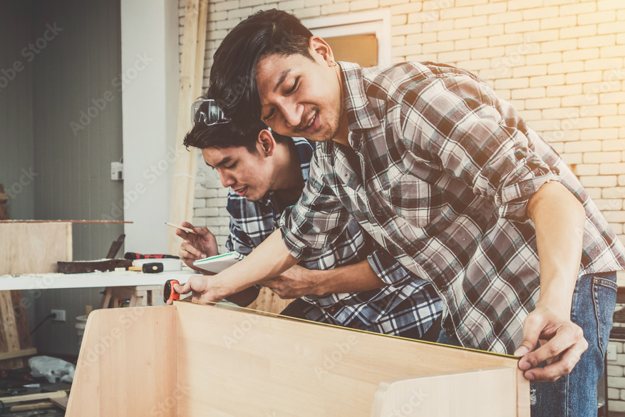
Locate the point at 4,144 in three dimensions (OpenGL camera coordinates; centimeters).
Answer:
(-242, 50, -456)

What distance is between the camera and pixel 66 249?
119 inches

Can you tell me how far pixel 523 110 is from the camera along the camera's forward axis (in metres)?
2.49

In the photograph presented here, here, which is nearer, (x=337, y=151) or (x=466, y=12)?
(x=337, y=151)

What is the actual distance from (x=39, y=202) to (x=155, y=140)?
1.66 m

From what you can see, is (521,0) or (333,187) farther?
(521,0)

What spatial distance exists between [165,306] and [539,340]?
1.06 metres

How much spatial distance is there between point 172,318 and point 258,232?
580mm

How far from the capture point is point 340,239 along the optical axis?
193cm

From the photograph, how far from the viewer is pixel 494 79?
8.34 feet

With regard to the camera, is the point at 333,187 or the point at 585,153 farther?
the point at 585,153

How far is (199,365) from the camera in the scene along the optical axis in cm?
164

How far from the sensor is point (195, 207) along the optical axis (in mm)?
3555

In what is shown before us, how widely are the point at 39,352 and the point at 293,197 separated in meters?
3.54

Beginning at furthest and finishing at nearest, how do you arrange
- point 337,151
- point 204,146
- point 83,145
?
point 83,145
point 204,146
point 337,151

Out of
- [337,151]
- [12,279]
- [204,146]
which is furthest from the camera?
[12,279]

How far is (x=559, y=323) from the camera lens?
104 centimetres

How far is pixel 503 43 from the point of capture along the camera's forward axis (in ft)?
8.27

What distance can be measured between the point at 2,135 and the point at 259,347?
155 inches

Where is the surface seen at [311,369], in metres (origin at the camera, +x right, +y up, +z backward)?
(0.00, -0.37, -1.35)

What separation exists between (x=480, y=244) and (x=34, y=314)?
4212 mm

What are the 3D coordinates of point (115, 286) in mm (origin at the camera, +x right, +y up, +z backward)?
(-1064, -420, -3143)

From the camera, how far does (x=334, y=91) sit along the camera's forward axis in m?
1.73
